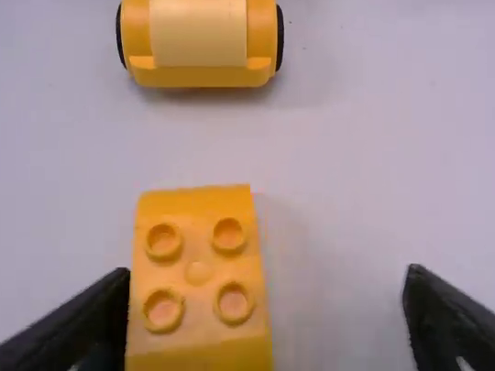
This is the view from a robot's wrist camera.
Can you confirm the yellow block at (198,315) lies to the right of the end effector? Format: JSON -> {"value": false}
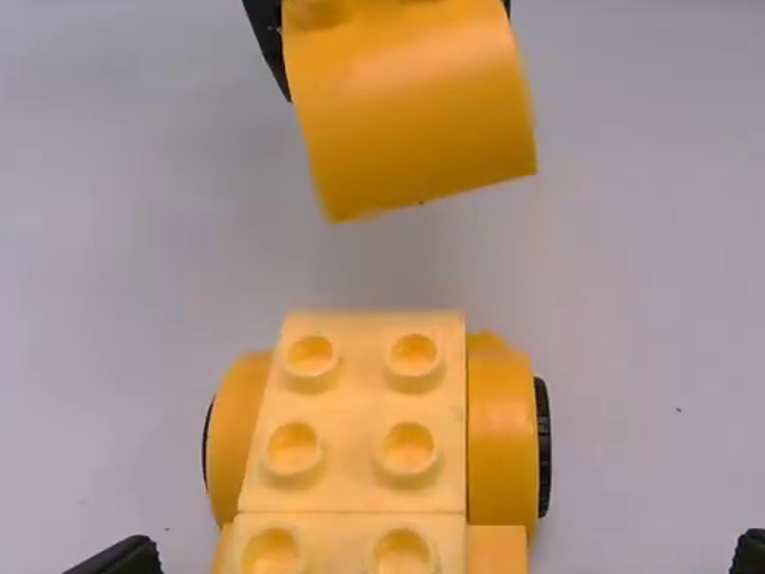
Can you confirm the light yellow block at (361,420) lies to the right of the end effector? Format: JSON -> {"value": false}
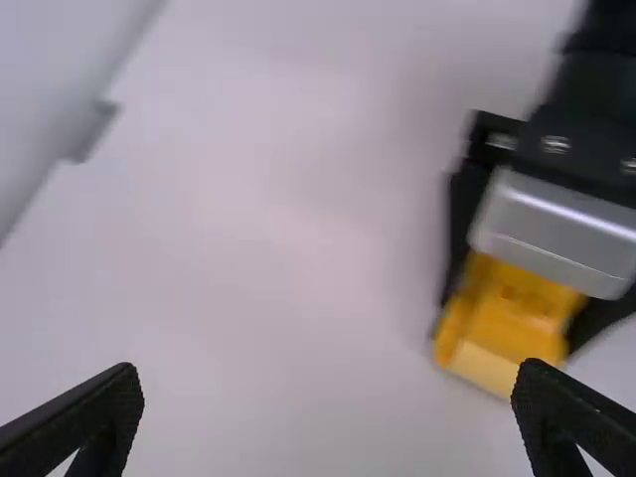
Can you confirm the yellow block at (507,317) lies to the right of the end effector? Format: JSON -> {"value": true}
